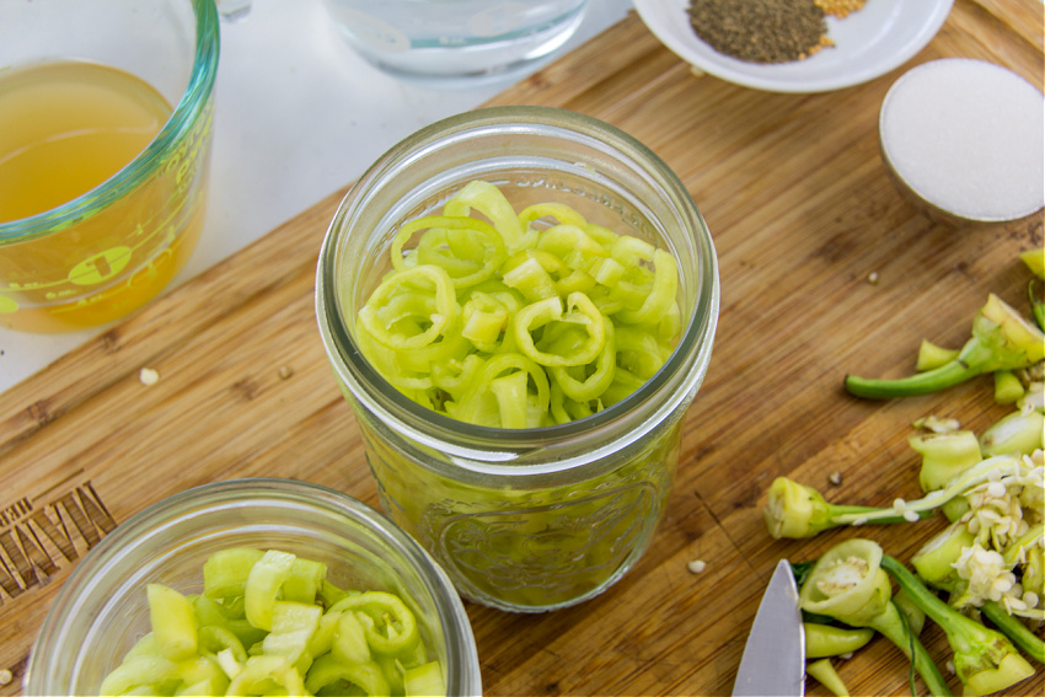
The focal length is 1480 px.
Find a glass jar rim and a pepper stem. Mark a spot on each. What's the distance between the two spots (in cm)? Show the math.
Glass jar rim: pixel (489, 438), depth ≈ 29.7 cm
Pepper stem: pixel (911, 382), depth ≈ 40.8 cm
Offset in the image plane ≈ 11.4 cm
Depth offset = 40.8 - 29.7 = 11.1 cm
Total distance = √(offset in the image plane² + depth offset²) = √(11.4² + 11.1²) = 15.9 cm
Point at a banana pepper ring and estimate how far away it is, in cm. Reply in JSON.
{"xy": [454, 245], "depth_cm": 33.5}
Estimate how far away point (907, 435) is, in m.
0.41
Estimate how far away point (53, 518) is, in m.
0.39
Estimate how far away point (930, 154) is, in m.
0.44
